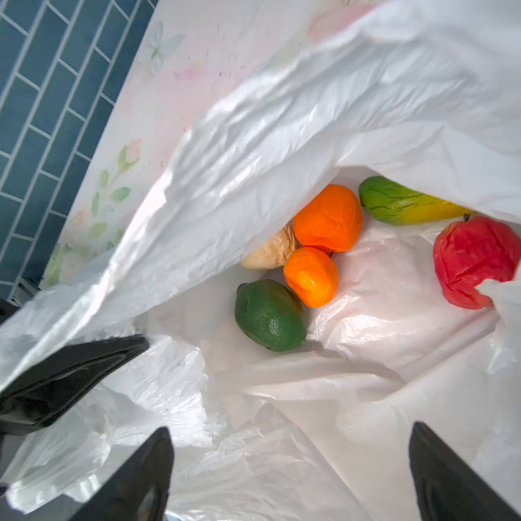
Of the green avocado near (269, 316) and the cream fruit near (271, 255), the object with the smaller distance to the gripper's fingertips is the green avocado.
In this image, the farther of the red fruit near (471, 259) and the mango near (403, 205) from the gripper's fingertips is the mango.
